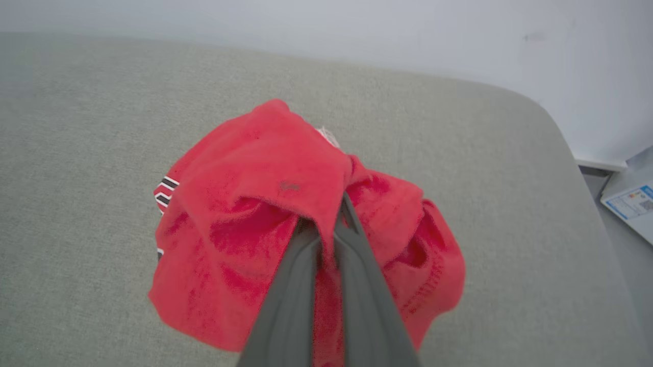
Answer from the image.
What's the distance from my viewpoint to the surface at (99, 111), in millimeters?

284 millimeters

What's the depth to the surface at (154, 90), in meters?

0.309 meters

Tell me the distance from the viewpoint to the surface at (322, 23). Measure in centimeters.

47.3 centimeters

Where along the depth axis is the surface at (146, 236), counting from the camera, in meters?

0.215 meters

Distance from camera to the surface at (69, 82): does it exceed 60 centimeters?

nope

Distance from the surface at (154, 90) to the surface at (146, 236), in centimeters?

19.6 centimeters

